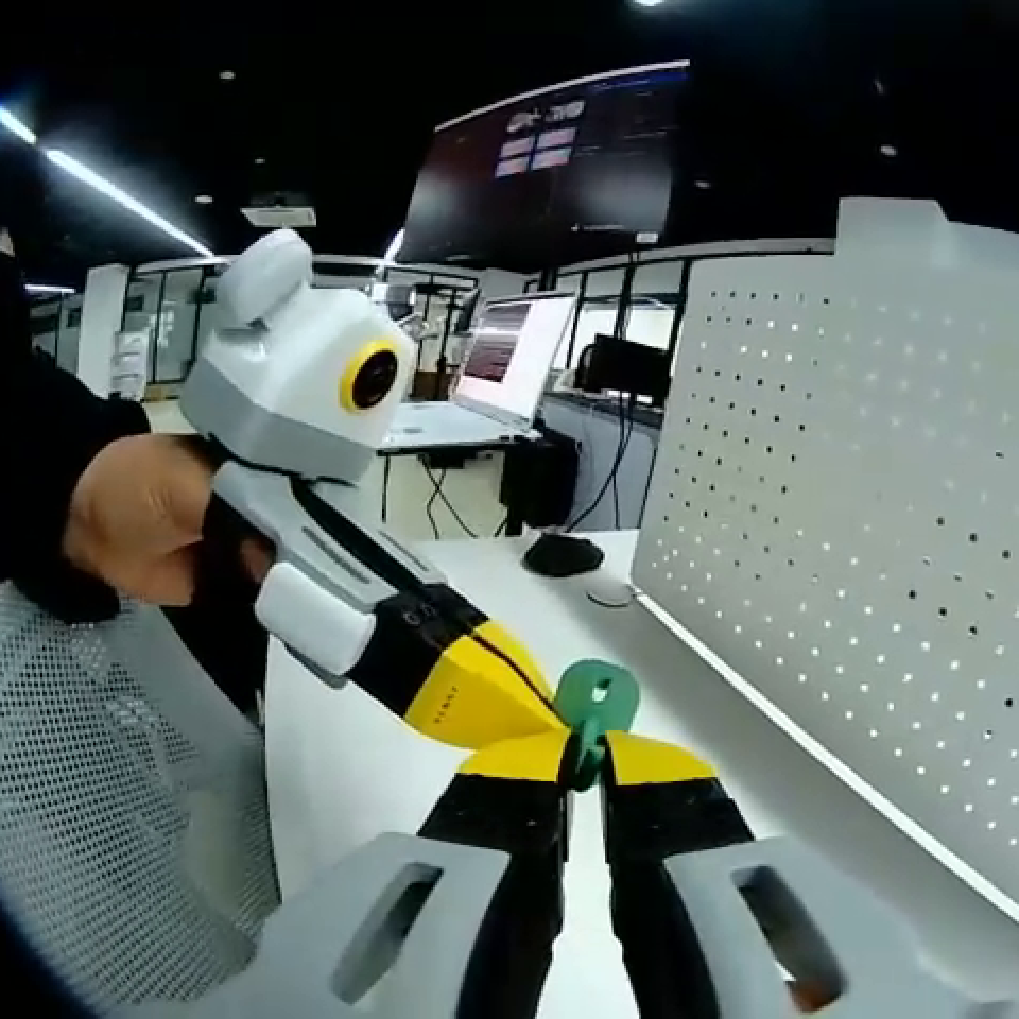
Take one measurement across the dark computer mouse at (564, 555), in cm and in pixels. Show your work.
Actual size ≈ 9.9 cm
Edge pixels: (525, 555), (603, 555)
Size in the image = 603 − 525 = 78 px
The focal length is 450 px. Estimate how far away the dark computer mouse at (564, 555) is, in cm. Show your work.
Distance = focal length × actual size ÷ size in the image = 450 × 9.9 ÷ 78 = 57.1 cm
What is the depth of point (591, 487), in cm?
258.5
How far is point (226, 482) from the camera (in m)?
0.097
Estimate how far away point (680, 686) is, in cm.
36.1
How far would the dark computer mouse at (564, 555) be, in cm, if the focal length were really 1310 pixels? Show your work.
Distance = focal length × actual size ÷ size in the image = 1310 × 9.9 ÷ 78 = 166.3 cm
